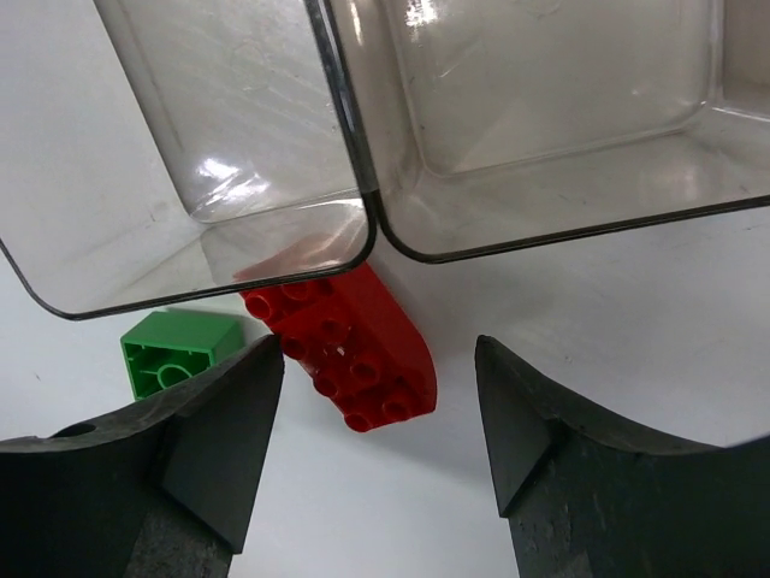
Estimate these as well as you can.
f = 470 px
How far should you strafe to line up with the green lego located at (175, 343)? left 6.4 centimeters
Estimate the distance from the fingertips to the red lego located at (343, 325). 2.1 centimeters
I'd like the distance from the camera to the green lego located at (175, 343). 14.8 centimeters
